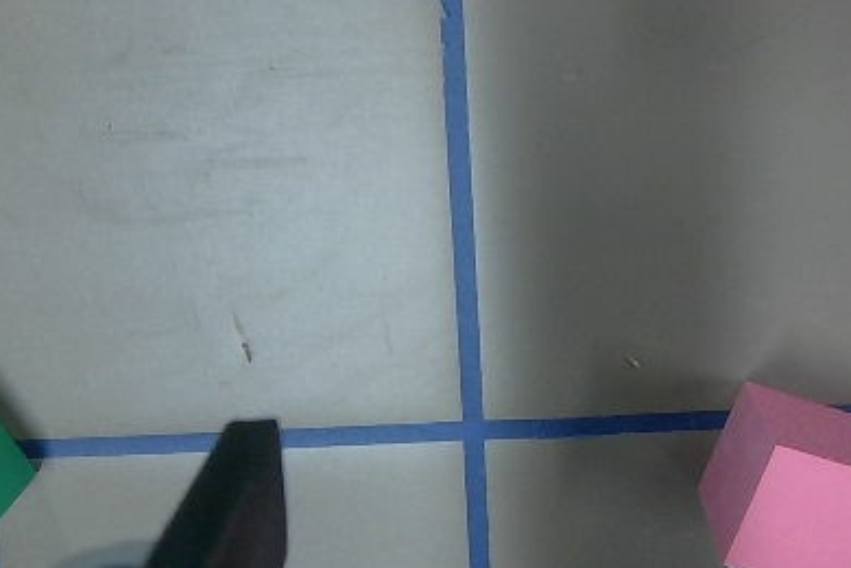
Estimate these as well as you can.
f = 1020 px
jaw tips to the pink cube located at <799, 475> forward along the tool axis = 23.1 cm
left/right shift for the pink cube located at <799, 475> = right 9.7 cm
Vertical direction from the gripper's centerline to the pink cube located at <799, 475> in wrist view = down
